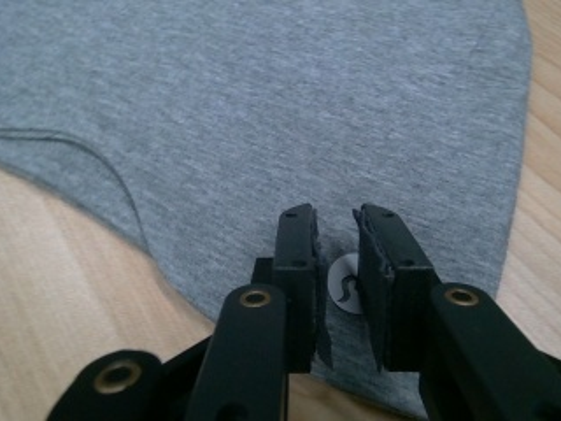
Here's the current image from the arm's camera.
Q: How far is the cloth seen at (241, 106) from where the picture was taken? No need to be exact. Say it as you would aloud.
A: one hundred thirty-one millimetres
